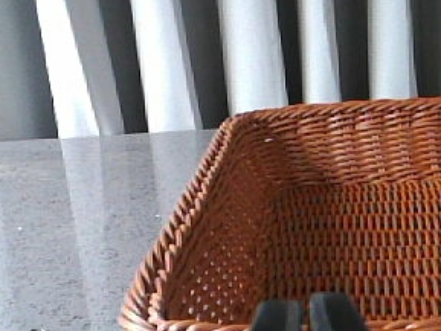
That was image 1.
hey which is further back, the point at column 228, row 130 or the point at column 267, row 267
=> the point at column 228, row 130
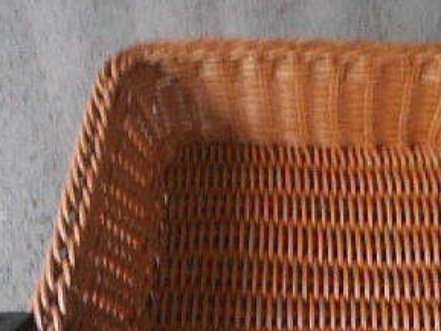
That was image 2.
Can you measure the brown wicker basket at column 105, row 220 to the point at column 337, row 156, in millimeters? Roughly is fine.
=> 145 mm
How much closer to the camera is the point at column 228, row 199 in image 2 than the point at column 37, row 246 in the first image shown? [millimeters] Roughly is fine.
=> 118 mm
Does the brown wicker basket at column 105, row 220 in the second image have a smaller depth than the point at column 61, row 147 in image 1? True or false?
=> true
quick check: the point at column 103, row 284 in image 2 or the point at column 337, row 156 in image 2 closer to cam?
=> the point at column 103, row 284 in image 2
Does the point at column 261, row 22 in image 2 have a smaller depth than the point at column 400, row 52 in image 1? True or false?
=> true
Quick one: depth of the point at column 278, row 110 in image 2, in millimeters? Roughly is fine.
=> 442 mm
